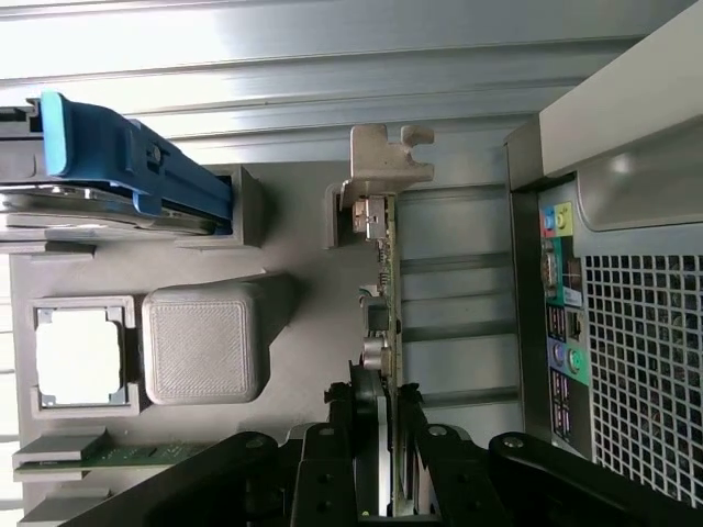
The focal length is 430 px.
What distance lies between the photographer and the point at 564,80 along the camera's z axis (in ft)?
0.810

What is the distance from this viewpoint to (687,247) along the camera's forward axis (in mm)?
136

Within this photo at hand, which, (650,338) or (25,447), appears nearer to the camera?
(650,338)

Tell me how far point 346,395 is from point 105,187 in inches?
3.59

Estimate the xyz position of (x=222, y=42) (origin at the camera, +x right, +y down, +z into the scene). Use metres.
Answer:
(-0.073, -0.130, 0.246)

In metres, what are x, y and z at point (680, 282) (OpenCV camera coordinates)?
(0.110, 0.005, 0.143)

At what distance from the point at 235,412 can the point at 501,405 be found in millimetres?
154

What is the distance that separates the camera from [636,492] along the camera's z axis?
81 mm

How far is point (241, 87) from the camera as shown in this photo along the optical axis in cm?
24.7

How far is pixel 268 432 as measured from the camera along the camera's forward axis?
247 millimetres

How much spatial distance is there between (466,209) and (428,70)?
82 millimetres

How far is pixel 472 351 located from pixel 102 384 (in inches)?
8.07

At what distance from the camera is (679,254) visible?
0.140 meters

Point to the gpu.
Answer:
[382,296]

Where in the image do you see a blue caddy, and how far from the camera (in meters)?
(121, 155), 0.096 meters

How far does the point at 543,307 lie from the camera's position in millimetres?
234

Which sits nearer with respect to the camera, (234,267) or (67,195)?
(67,195)

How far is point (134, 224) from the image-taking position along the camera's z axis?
0.460ft
